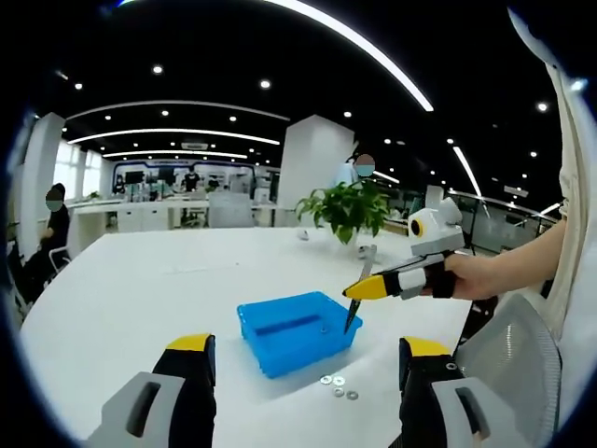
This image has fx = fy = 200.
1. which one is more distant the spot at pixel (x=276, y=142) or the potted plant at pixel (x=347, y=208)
the spot at pixel (x=276, y=142)
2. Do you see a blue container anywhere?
yes
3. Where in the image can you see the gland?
not in the image
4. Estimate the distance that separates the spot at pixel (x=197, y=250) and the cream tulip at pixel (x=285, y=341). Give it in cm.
no cream tulip in this image
